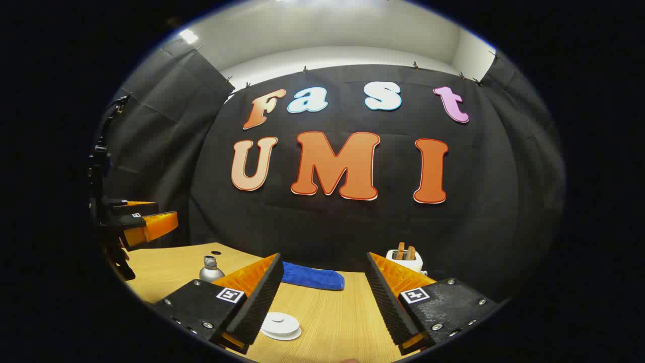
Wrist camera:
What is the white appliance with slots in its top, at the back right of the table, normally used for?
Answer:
Toasting bread
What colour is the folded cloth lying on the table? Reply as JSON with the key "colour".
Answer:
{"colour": "blue"}
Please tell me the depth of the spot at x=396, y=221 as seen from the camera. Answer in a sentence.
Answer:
The camera's distance to the spot at x=396, y=221 comes out to 571 mm.
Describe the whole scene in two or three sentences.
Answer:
A wooden table stands in front of a black curtain decorated with large colourful letters that read "Fast UMI". On the table are a small bottle, a folded cloth, a round white object and a toaster. The black and orange jaws of a gripper reach in from the bottom, and part of another device shows at the left edge.
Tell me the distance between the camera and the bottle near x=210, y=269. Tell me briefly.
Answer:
The scene depth at the bottle near x=210, y=269 is 205 mm.
